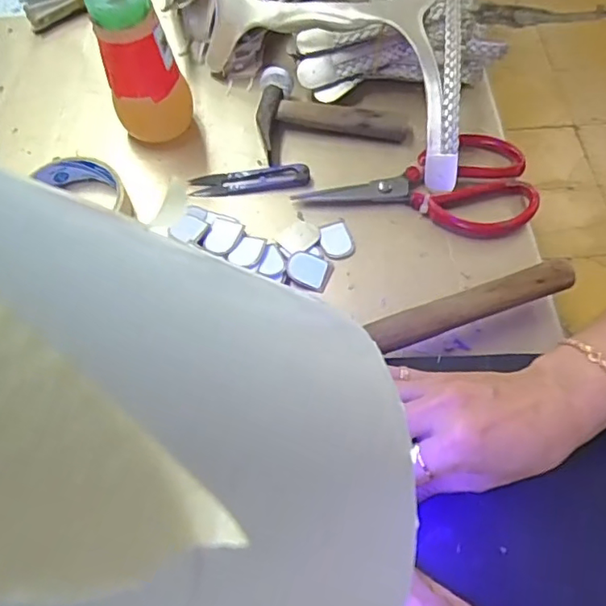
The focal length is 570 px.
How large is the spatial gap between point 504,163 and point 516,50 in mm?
1247

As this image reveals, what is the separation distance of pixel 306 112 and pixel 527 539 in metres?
0.37

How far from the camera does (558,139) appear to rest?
56.88 inches

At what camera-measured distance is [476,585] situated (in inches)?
12.94

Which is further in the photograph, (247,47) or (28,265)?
(247,47)

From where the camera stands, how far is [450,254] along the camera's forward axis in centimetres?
45.7

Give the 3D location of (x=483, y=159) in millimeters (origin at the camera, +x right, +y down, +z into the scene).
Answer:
(158, -126, 502)

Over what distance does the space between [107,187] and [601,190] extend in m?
1.27

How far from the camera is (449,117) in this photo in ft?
1.53

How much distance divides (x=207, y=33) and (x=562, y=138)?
118.1 cm

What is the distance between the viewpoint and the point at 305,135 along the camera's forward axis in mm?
507

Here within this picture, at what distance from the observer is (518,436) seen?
308 mm

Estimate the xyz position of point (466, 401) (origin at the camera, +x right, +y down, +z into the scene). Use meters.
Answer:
(0.089, 0.054, 0.312)

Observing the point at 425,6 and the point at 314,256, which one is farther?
the point at 425,6

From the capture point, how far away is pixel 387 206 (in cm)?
47.2

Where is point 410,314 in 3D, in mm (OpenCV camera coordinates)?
(73, 8, 388)

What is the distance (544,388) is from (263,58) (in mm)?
401

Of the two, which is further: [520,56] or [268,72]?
[520,56]

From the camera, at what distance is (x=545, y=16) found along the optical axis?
1619 millimetres

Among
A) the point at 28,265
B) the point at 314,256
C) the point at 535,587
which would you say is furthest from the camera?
the point at 314,256

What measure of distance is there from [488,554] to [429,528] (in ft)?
0.12

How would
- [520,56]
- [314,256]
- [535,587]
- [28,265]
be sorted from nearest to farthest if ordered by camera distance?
[28,265], [535,587], [314,256], [520,56]

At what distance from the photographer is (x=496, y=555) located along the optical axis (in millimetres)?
337
